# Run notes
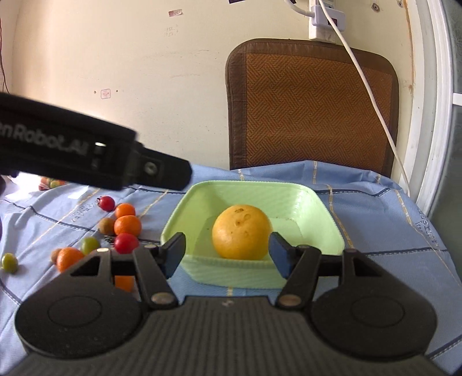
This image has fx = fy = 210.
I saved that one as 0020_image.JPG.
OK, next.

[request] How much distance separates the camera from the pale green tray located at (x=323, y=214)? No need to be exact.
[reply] 230mm
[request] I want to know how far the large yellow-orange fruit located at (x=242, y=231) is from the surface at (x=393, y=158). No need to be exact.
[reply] 431mm
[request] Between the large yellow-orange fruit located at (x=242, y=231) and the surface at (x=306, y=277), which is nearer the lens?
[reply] the surface at (x=306, y=277)
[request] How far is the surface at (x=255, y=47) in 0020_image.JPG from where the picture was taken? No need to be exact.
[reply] 338mm
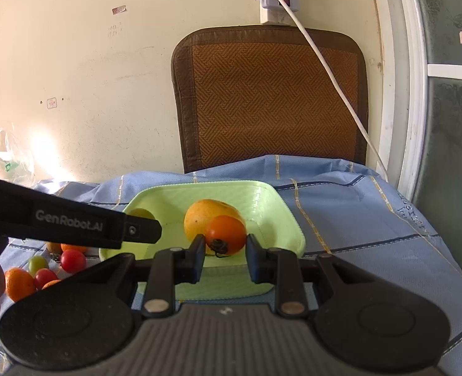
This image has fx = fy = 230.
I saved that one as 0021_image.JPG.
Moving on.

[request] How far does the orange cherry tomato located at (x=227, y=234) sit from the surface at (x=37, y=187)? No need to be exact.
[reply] 555mm
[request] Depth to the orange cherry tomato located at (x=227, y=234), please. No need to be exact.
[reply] 135mm
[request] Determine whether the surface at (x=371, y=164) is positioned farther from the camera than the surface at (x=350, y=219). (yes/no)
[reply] yes
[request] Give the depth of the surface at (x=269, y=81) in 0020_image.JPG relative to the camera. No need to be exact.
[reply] 363mm
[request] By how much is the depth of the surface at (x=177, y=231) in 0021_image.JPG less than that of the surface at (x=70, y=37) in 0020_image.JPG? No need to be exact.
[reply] 97mm
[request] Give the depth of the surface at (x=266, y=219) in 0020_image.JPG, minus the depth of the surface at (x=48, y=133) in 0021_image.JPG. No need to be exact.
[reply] -209mm
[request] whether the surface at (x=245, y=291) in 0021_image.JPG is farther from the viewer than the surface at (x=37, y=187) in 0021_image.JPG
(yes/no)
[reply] no
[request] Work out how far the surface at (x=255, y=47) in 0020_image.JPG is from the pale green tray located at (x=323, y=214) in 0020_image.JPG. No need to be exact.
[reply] 315mm
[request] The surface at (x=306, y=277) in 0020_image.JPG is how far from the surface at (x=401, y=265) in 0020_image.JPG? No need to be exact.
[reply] 239mm
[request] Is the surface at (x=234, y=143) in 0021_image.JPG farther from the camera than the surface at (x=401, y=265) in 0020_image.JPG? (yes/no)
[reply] yes
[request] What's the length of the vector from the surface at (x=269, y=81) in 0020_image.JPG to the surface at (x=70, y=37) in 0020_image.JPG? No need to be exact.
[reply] 576mm
